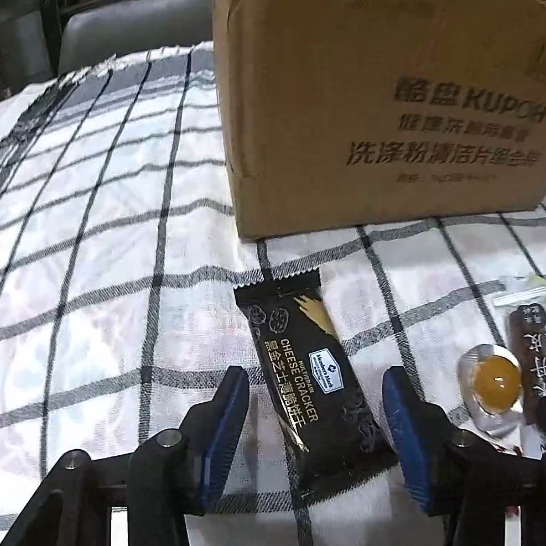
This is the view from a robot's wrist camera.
Would you say the black cheese cracker packet is wider than 2 cm? (Y/N)
Answer:
Y
Which one is closer up, the cardboard box or the plaid cloth seen at (74, 314)? Use a full sentence.
Answer:
Of the cardboard box and the plaid cloth seen at (74, 314), the shallower in depth is the cardboard box.
Can you tell how far the black cheese cracker packet is from the camera? [cm] Use a full sentence.
Answer:
From the lens, the black cheese cracker packet is about 11.9 cm away.
